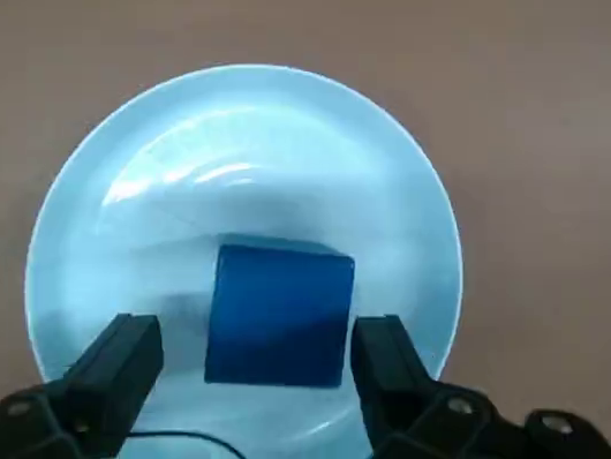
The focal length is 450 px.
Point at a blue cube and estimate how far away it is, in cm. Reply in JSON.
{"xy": [279, 311], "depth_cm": 16.1}
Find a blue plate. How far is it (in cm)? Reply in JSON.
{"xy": [148, 182], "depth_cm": 19.8}
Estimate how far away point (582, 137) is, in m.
0.24
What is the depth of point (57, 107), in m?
0.20
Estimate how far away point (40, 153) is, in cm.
19.4
